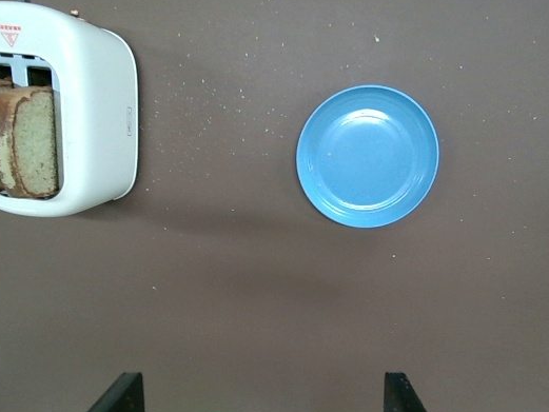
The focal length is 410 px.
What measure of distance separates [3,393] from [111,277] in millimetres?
307

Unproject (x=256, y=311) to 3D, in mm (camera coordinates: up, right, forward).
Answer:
(-170, -29, 651)

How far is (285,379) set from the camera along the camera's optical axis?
0.67 metres

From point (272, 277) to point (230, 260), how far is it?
0.233 feet

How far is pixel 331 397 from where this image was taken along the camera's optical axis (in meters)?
0.68

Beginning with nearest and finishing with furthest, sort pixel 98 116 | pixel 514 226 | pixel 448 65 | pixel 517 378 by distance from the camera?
pixel 98 116
pixel 448 65
pixel 514 226
pixel 517 378

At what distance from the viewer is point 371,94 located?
557 millimetres

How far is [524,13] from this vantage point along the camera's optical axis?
54.1 centimetres

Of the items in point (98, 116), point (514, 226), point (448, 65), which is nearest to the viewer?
point (98, 116)

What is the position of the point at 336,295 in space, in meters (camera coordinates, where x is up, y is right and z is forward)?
(-0.142, 0.099, 0.638)

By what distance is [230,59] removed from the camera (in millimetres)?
576

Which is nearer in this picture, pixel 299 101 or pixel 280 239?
pixel 299 101

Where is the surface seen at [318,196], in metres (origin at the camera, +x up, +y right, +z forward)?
(0.013, 0.064, 0.590)

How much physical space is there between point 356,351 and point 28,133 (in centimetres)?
54.5

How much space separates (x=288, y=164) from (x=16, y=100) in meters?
0.34

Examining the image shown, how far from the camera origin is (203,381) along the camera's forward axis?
0.68 m

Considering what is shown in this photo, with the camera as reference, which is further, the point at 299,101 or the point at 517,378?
the point at 517,378

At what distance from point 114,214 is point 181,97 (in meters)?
0.20

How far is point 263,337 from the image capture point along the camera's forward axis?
0.66 metres

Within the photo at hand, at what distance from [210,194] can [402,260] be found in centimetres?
31.0

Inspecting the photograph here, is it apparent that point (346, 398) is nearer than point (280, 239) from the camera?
No

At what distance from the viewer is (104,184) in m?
0.51

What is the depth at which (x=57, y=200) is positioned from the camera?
46.0cm
